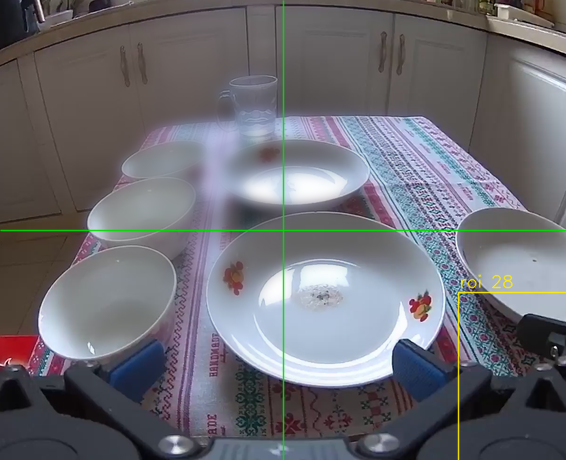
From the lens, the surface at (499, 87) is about 98.8 cm away.
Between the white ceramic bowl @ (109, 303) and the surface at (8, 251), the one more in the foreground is the white ceramic bowl @ (109, 303).
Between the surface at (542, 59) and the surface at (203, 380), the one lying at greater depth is the surface at (542, 59).
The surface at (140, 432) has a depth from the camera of 5.8 cm.
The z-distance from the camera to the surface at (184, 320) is 27.4 cm.
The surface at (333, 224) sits 33.1 cm from the camera.
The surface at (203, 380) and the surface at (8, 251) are 158.7 cm apart.
